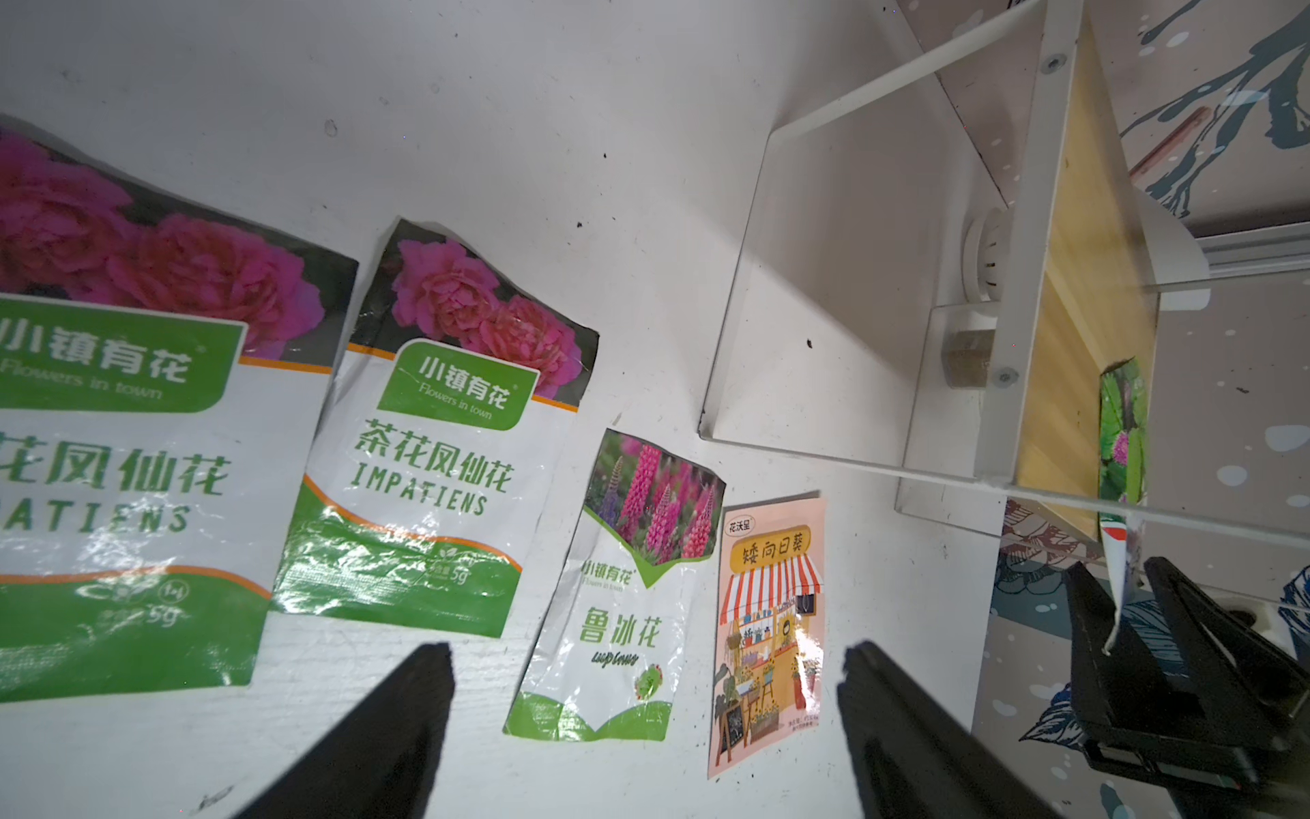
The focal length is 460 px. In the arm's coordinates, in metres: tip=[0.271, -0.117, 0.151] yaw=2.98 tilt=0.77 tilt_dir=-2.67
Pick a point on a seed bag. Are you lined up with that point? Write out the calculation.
Seed bag: pixel (466, 365)
Where the gripper would land if lowered straight down: (454, 511)
Gap right in the image ≈ 0.005 m
Gap up in the image ≈ 0.061 m
Image right, in the arm's axes = (cos(yaw), sin(yaw)) = (cos(2.98), sin(2.98)) = (-0.987, 0.161)
Image up, in the arm's axes = (-sin(yaw), cos(yaw)) = (-0.161, -0.987)
Move = gap right × image right + gap up × image up = 0.005 × (-0.987, 0.161) + 0.061 × (-0.161, -0.987) = (-0.015, -0.059) m
Goal = tip + move = (0.271, -0.117) + (-0.015, -0.059) = (0.256, -0.176) m
Distance to move = √((-0.015)² + (-0.059)²) = 0.061 m
Lined up (within 0.02 m)? 0.061 ≥ 0.02, so no
